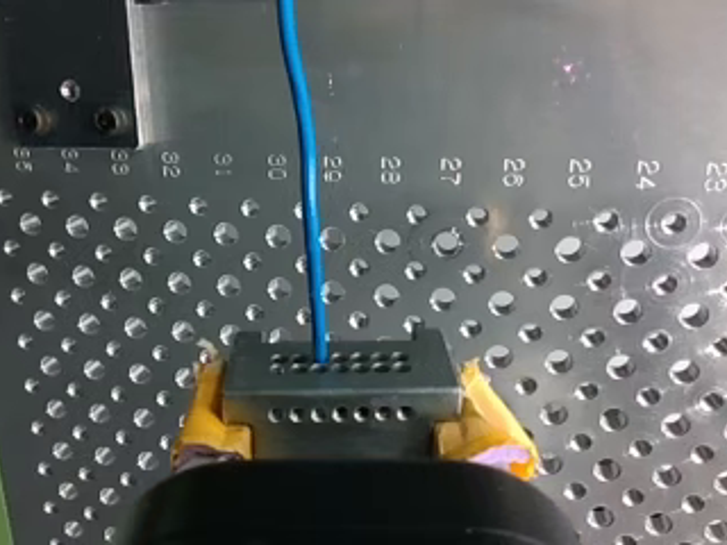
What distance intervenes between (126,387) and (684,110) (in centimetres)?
22.4

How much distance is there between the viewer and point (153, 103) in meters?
0.240

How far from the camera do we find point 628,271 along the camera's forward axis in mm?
228

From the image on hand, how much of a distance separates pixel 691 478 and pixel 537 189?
11.6 cm

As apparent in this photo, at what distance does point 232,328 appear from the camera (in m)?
0.262

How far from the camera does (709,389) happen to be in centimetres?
23.5

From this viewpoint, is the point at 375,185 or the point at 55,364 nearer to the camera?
the point at 375,185

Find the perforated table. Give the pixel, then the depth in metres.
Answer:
[580, 296], 0.233 metres

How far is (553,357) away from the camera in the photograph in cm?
24.1

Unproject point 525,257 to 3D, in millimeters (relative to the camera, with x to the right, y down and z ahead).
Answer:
(54, -5, 233)

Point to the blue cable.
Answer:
(305, 171)

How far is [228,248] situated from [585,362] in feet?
0.434

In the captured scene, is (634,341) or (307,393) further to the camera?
(634,341)

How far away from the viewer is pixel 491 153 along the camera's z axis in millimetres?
225

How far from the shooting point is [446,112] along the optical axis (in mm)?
224

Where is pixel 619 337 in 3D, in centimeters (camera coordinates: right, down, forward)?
(8.6, 2.2, 23.5)

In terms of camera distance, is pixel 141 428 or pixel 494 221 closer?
pixel 494 221

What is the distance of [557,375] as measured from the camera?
242 mm

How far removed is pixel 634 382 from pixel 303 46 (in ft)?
0.520
